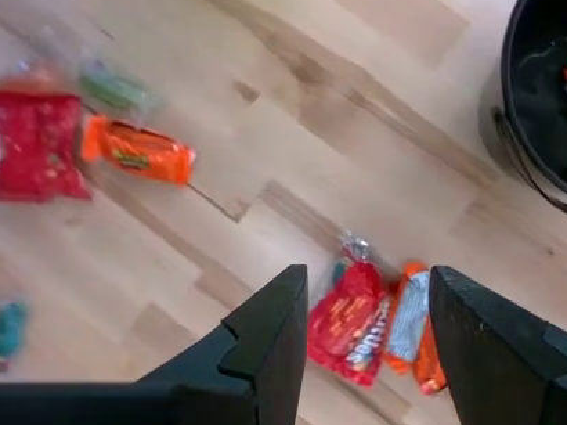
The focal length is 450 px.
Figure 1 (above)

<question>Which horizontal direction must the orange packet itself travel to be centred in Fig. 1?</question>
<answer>right</answer>
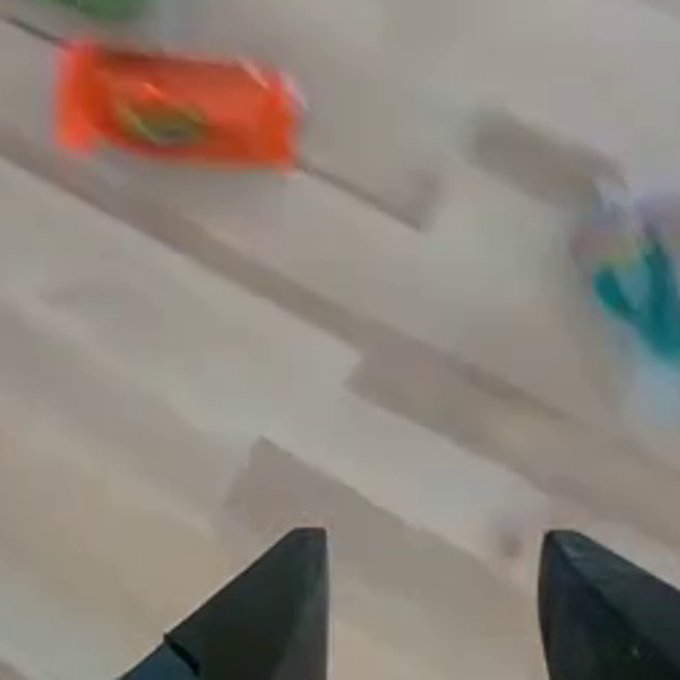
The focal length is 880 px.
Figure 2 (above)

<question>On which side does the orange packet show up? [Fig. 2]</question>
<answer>left</answer>
